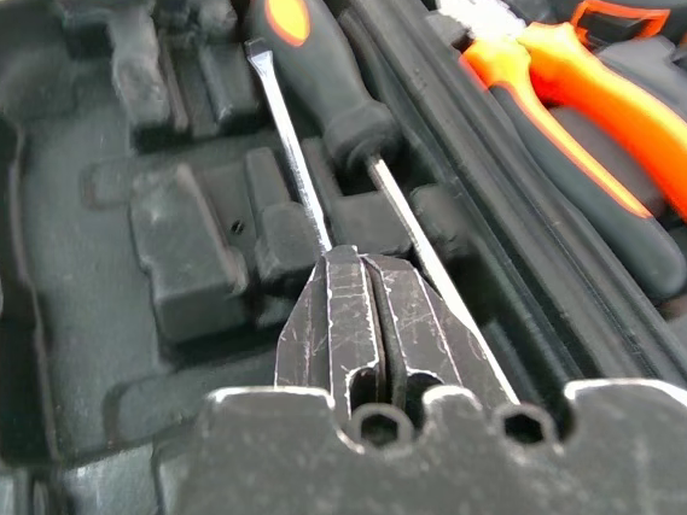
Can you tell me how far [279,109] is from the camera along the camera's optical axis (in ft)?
0.482

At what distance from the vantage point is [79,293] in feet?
0.408

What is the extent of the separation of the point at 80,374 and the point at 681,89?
0.648 ft

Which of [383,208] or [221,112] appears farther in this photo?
[221,112]

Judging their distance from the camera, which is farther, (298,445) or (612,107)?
(612,107)

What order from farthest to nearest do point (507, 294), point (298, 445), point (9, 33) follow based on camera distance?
1. point (9, 33)
2. point (507, 294)
3. point (298, 445)

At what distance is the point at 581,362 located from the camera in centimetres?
10.5

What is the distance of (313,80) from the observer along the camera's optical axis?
0.145 m

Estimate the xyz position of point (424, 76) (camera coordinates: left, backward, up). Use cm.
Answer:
(-2.4, -14.4, 5.4)

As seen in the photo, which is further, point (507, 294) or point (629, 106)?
point (629, 106)

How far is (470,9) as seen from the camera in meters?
0.181

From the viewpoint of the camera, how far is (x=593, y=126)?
0.518 ft

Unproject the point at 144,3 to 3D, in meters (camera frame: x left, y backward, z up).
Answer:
(0.067, -0.157, 0.085)

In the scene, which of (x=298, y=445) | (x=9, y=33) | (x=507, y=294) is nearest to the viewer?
(x=298, y=445)

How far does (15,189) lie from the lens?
0.137m

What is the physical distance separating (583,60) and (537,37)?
0.017 metres

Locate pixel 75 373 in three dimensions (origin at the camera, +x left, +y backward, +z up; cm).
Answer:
(6.5, -11.4, -2.8)

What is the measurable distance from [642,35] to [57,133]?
0.674 feet

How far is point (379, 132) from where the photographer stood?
13.7cm

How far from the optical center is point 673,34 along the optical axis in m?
0.176

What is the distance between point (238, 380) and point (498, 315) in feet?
0.215

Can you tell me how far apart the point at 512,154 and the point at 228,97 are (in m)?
0.087

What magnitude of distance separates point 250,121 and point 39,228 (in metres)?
0.070
